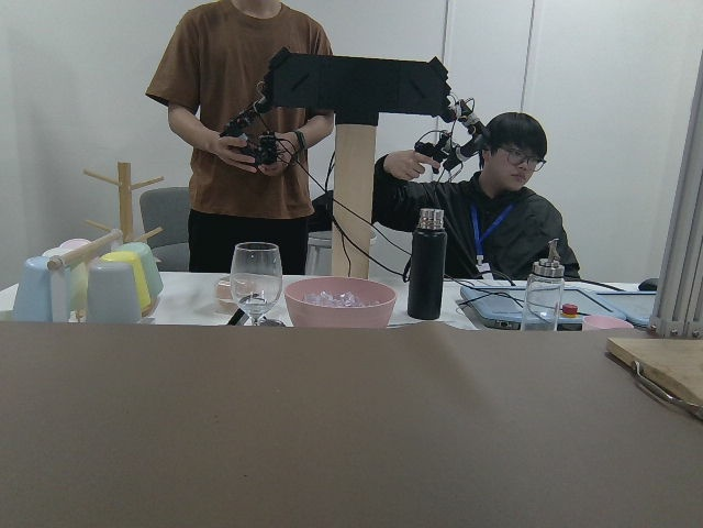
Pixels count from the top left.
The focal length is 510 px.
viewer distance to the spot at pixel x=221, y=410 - 46.0 centimetres
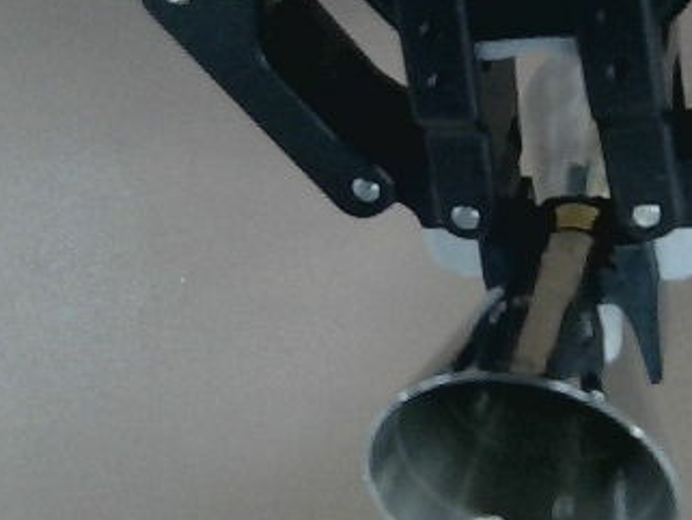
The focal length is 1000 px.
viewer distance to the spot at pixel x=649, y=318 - 17.4 centimetres
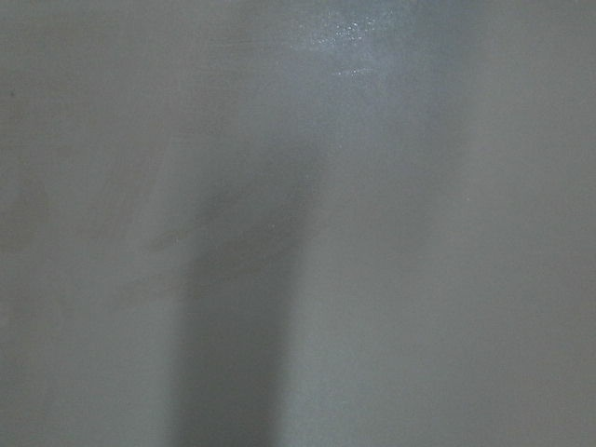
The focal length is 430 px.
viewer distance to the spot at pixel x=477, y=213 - 37.2 centimetres
